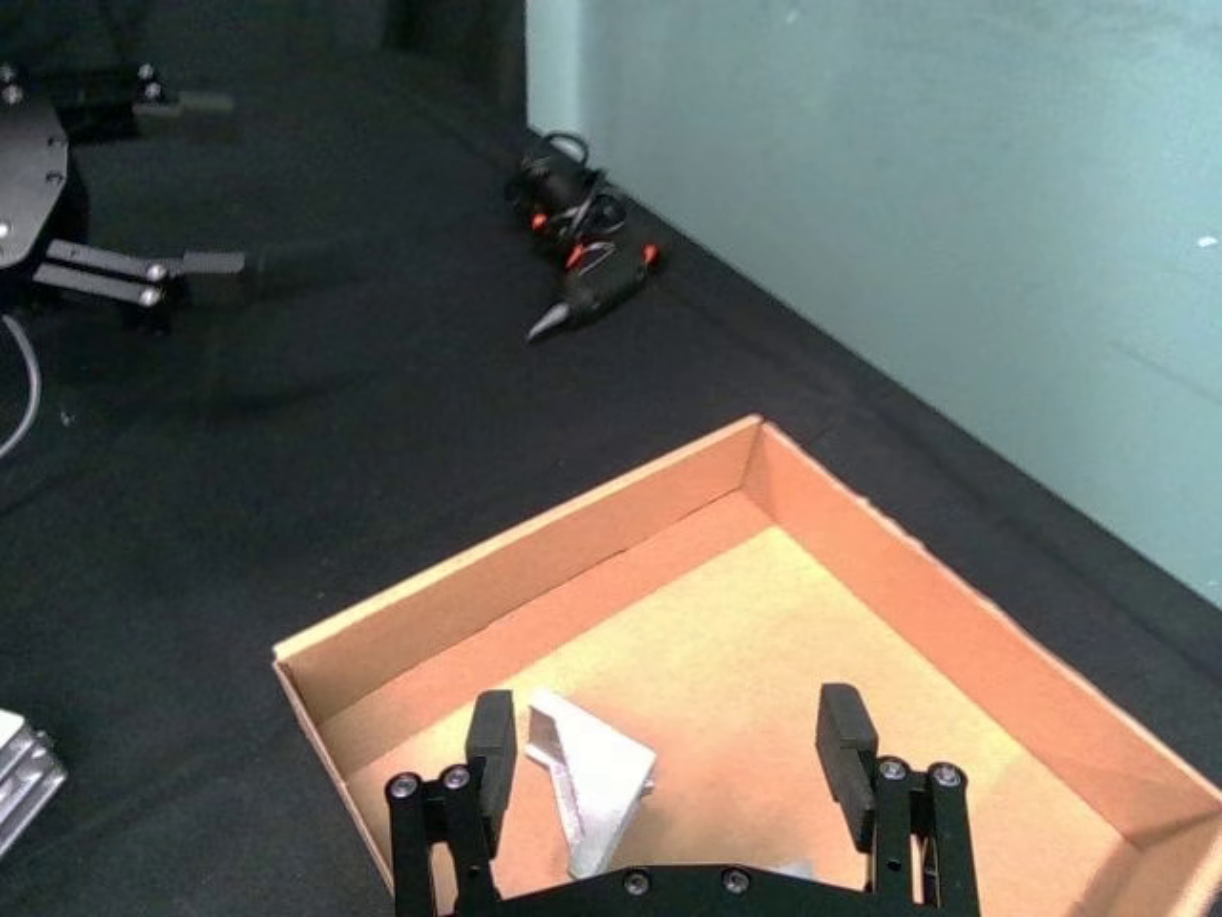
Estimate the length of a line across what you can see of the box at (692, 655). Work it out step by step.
Physical size ≈ 24.5 cm
Edges: (303, 632), (1083, 679)
Apparent size = √((1083 - 303)² + (679 - 632)²) = 781 px
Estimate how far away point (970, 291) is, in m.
0.642
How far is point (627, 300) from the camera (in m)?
0.434
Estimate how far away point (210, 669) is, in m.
0.249
